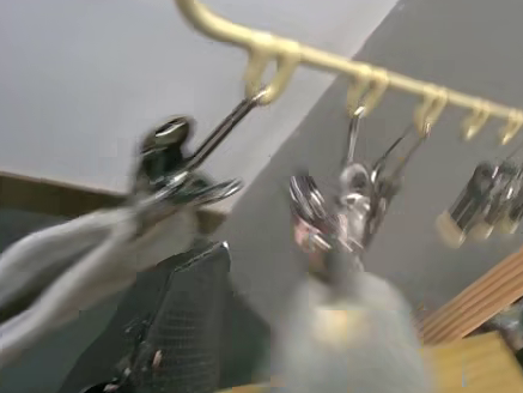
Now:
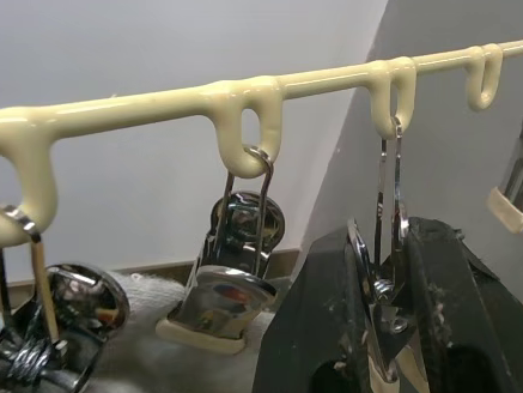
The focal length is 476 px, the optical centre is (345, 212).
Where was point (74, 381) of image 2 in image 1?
moved
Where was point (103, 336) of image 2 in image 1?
moved
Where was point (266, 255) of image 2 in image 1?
moved
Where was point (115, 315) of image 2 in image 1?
moved
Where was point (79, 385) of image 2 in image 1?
moved
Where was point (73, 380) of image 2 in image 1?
moved
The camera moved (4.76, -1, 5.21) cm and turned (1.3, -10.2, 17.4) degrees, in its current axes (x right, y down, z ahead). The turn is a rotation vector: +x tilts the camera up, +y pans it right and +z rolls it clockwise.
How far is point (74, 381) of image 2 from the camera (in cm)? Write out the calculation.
In image 1: it moved, so can't triangulate
Depth ≈ 9.6 cm
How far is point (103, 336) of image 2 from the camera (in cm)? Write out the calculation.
In image 1: it moved, so can't triangulate
Depth ≈ 9.1 cm
